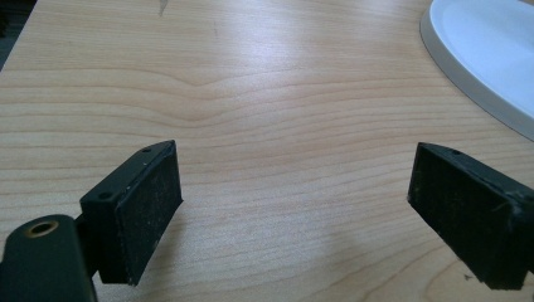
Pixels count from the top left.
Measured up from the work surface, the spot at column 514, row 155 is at 0.0 cm.
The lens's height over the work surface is 10.6 cm.
